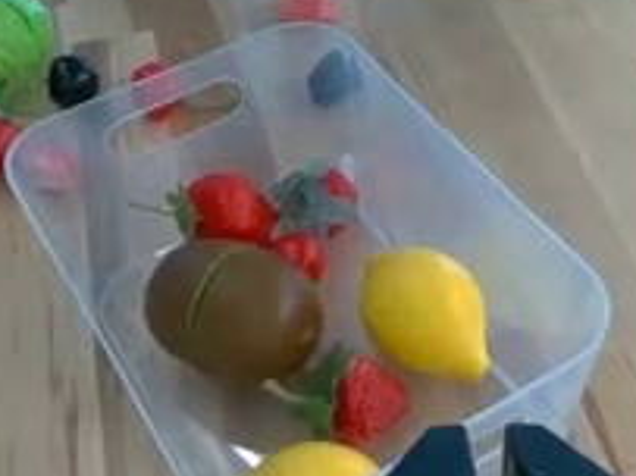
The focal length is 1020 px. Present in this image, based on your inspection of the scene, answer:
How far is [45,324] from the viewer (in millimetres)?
428

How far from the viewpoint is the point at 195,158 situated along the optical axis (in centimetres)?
47.8

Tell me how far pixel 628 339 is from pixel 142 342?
7.60 inches

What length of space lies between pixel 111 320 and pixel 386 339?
139 mm

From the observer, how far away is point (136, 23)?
567 mm

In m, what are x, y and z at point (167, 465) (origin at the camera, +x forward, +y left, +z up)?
(0.374, 0.054, -0.083)

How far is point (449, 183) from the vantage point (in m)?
0.375

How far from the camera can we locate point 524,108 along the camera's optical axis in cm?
48.9

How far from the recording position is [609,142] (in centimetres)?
46.8

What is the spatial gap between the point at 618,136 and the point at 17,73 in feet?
0.959

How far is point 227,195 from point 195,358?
3.01 inches

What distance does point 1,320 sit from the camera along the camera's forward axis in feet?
1.415

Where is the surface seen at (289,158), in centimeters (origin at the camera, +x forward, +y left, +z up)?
(48.1, 1.2, 3.7)

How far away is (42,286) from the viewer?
1.449 ft

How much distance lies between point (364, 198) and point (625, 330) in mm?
128

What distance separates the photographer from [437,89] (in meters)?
0.507

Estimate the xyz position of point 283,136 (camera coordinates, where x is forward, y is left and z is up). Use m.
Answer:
(0.488, 0.015, 0.047)

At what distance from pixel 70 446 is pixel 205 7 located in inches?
10.90
